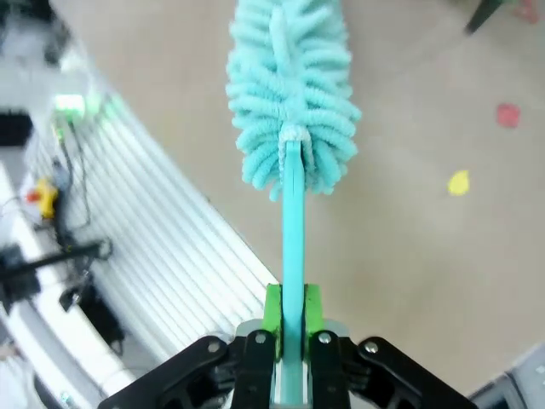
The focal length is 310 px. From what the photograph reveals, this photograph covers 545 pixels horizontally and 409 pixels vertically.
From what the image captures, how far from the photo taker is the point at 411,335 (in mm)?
349

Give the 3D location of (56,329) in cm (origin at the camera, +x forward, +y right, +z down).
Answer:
(66.3, -59.6, 32.9)

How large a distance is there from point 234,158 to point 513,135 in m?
0.350

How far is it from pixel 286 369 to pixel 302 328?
2.2cm

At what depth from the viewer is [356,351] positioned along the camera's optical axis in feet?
0.321

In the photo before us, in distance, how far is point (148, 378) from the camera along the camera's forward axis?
0.082m

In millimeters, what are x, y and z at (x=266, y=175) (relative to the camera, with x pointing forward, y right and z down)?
(146, -2, -17)

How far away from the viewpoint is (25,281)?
0.614 metres

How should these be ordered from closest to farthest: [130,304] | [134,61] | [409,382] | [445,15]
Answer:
[409,382], [445,15], [134,61], [130,304]

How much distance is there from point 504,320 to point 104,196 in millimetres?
804

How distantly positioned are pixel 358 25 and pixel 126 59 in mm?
356

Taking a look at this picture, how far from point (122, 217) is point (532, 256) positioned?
759 millimetres

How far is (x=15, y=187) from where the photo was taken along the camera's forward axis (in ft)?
2.208

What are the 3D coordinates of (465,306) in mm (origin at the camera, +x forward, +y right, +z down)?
(322, 246, 120)

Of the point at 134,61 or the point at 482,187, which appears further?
the point at 134,61

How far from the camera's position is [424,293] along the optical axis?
0.337 metres

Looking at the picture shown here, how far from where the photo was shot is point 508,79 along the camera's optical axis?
26.3 centimetres

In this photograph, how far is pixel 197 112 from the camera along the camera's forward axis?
39.1 centimetres

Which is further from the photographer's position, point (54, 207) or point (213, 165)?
point (54, 207)

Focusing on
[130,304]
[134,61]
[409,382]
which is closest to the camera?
[409,382]

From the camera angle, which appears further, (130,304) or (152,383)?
(130,304)

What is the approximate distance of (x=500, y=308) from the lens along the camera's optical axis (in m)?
0.305
